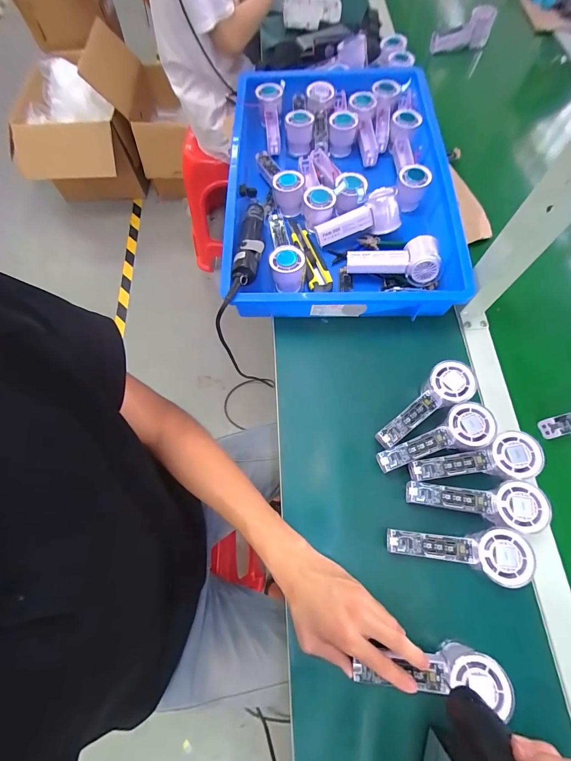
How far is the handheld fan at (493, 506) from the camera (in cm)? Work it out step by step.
Edges: (407, 482), (550, 521)
Real size ~ 18.0 cm
Apparent size = sqrt((550 - 407)**2 + (521 - 482)**2) = 148 px
Focal length ~ 340 px
Distance = focal length * real size / apparent size = 340 * 18.0 / 148 = 41.4 cm
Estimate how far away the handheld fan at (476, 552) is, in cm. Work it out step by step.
Edges: (387, 529), (533, 573)
Real size ~ 17.8 cm
Apparent size = sqrt((533 - 387)**2 + (573 - 529)**2) = 152 px
Distance = focal length * real size / apparent size = 340 * 17.8 / 152 = 39.8 cm
